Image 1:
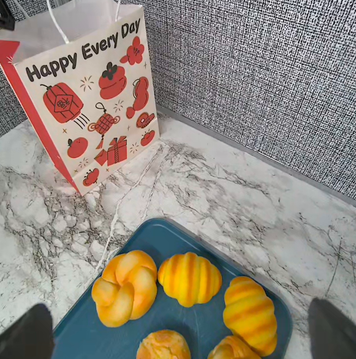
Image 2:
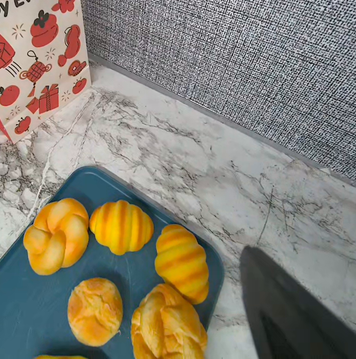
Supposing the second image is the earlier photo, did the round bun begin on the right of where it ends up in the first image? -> No.
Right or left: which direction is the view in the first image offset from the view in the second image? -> Left.
